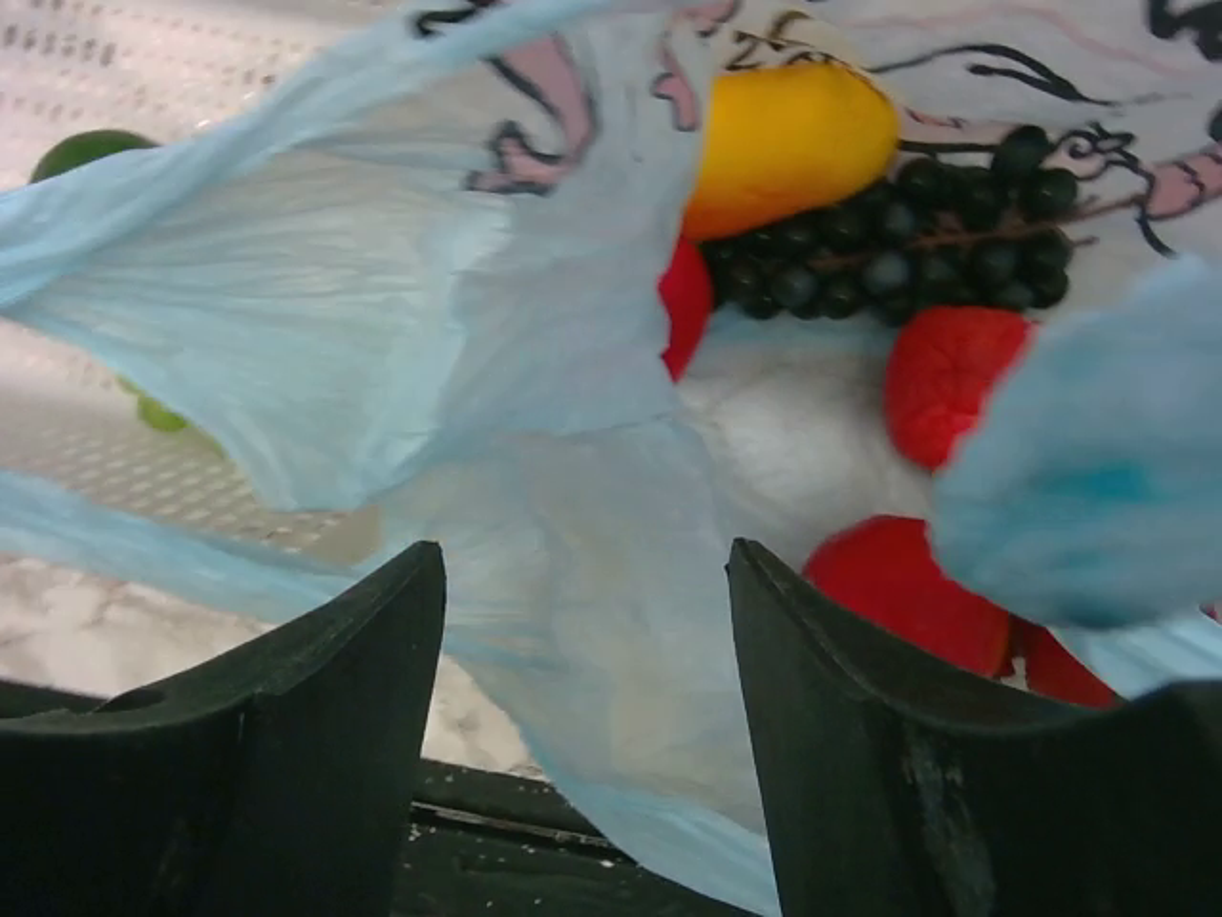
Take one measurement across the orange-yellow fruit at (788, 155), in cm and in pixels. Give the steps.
Actual size: about 5.1 cm
Edges: (776, 67), (796, 213)
Size in pixels = sqrt((796 - 776)^2 + (213 - 67)^2) = 147 px
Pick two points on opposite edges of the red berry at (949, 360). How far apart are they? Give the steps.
Actual size: about 5.8 cm
Edges: (894, 446), (984, 308)
Size in pixels = sqrt((984 - 894)^2 + (446 - 308)^2) = 165 px
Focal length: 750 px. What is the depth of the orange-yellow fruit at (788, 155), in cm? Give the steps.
Depth = focal length * actual size / size in pixels = 750 * 5.1 / 147 = 26.0 cm
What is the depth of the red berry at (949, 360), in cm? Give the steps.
Depth = focal length * actual size / size in pixels = 750 * 5.8 / 165 = 26.4 cm
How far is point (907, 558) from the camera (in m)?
0.26
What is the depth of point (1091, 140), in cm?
28.5
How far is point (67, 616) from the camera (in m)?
0.35
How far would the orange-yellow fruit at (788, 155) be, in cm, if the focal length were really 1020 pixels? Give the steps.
Depth = focal length * actual size / size in pixels = 1020 * 5.1 / 147 = 35.4 cm
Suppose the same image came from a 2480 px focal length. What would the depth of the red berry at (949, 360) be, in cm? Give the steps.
Depth = focal length * actual size / size in pixels = 2480 * 5.8 / 165 = 87.2 cm
